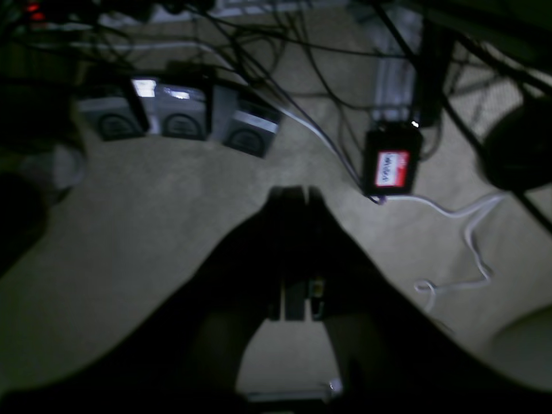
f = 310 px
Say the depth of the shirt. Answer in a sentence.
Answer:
I don't see any shirt in this image.
Give a pixel on a red-labelled box, and its distance along the optical axis in inches.
Answer:
(393, 168), 23.9 in
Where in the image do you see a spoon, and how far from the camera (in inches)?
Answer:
I can't find the spoon in this picture.
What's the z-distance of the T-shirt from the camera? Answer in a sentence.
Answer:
I don't see the T-shirt anywhere in the frame.
